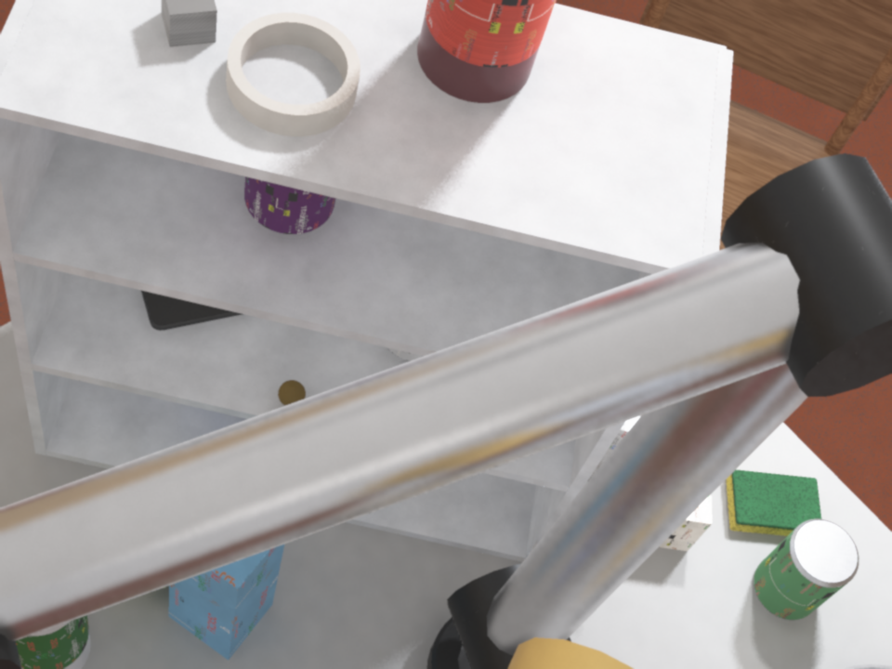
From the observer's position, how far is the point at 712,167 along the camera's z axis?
1.029 m

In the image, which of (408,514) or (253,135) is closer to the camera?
(253,135)

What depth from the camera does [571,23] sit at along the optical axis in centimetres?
107.8

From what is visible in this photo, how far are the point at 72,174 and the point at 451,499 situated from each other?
0.545m

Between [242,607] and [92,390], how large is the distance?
1.108ft

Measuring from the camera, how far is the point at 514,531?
4.798 feet

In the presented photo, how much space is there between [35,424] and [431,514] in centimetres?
41.3

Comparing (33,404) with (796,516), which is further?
(796,516)

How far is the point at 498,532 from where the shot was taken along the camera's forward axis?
1.458 meters

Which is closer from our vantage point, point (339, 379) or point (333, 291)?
point (333, 291)

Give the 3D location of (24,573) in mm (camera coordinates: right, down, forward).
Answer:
(-228, 129, 748)

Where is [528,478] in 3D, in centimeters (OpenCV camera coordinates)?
(7.7, 13.5, 129.2)

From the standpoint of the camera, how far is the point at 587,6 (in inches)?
123.96

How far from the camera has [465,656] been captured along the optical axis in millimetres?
1328

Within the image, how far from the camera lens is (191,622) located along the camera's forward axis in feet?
4.364

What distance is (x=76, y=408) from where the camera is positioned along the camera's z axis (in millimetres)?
1445

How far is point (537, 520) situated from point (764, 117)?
1.257m
